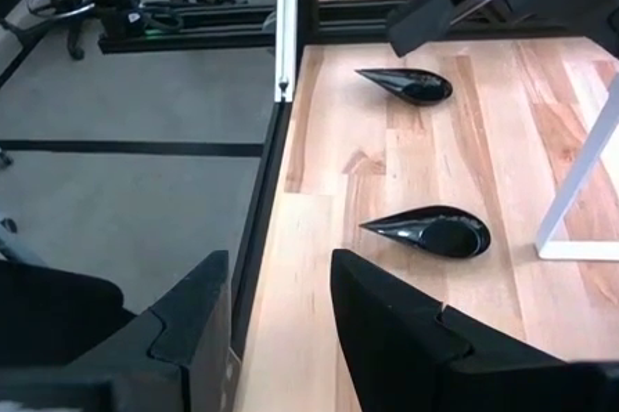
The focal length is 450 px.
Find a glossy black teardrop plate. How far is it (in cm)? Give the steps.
Pixel: (414, 85)
Endpoints: (364, 69), (449, 97)
Size in pixels = sqrt((449 - 364)^2 + (97 - 69)^2) = 89 px
True size: about 8.8 cm
Depth = focal length * true size / size in pixels = 450 * 8.8 / 89 = 44.5 cm
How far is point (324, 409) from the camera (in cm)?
28.3
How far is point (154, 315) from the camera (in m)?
0.073
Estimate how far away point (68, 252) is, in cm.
143.6
